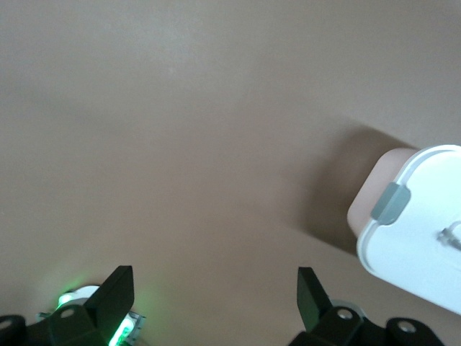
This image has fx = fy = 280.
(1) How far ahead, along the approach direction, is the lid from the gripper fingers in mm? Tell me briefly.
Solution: About 274 mm along the axis.
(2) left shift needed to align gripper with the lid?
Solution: Nope.
